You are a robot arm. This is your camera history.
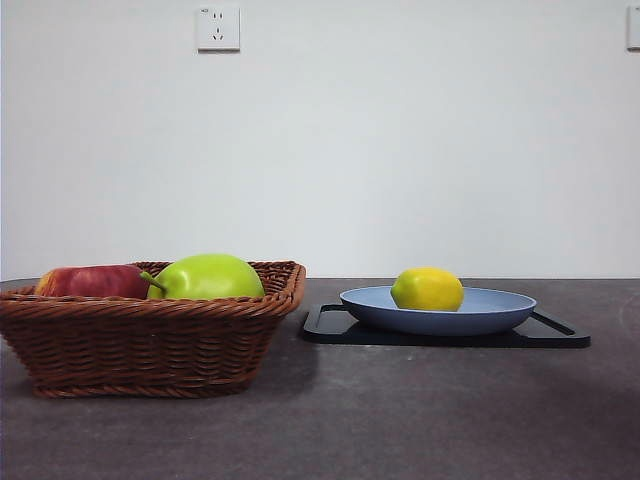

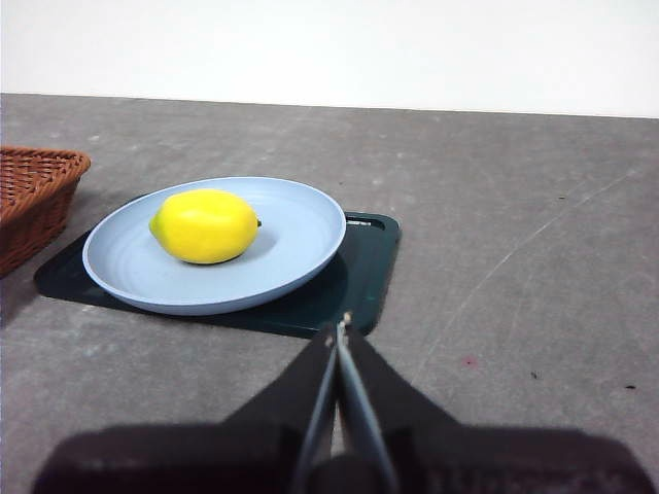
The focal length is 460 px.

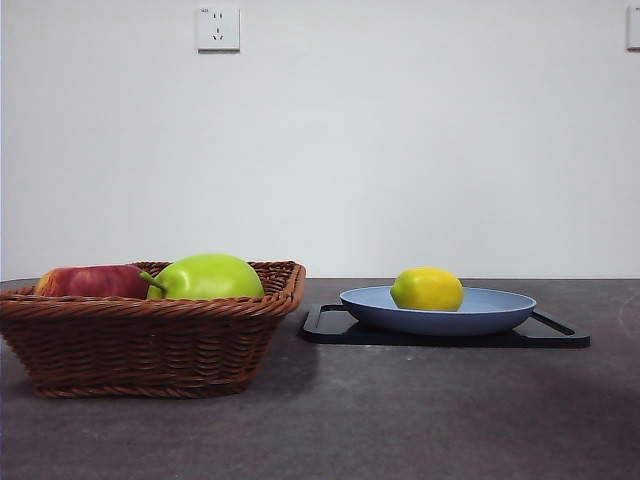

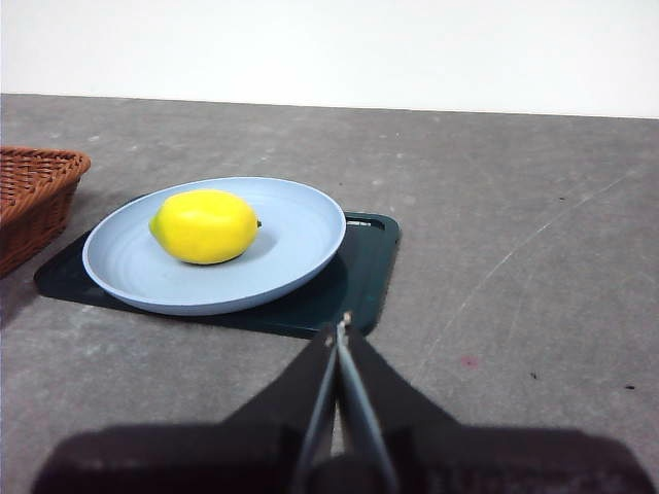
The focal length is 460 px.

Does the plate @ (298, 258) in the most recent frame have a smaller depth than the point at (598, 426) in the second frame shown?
No
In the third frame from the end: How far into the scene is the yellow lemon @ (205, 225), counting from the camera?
~334 millimetres
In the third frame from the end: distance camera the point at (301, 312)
~320 millimetres
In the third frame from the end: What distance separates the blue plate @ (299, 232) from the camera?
~395 millimetres
